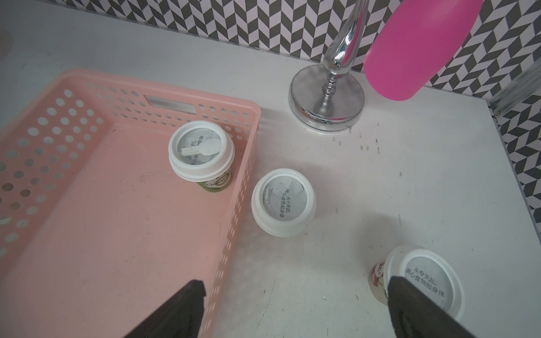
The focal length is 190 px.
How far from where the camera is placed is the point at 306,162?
31.7 cm

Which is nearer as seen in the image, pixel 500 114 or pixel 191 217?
pixel 191 217

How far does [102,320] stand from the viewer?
202 mm

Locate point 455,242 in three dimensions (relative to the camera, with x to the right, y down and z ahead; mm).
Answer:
(262, 94, 285)

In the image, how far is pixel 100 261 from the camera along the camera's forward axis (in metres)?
0.225

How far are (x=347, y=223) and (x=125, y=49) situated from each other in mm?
534

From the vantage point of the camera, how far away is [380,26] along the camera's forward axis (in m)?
0.356

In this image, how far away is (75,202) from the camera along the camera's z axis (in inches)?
9.88

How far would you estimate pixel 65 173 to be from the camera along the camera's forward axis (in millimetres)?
254

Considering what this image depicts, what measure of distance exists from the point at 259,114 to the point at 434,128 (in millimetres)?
365

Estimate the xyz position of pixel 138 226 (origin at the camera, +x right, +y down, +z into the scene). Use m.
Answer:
(-0.187, 0.061, 0.245)

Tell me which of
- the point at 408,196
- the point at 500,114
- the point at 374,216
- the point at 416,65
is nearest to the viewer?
the point at 416,65

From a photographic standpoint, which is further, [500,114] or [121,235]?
[500,114]

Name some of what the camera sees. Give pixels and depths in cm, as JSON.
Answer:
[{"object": "chrome stand", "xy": [326, 99], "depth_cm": 35.6}, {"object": "desk", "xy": [410, 175], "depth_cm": 32.8}]

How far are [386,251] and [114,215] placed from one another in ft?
1.224

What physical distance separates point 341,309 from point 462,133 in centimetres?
40.3

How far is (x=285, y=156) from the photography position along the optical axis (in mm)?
318

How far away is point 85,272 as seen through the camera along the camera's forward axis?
21.9 cm
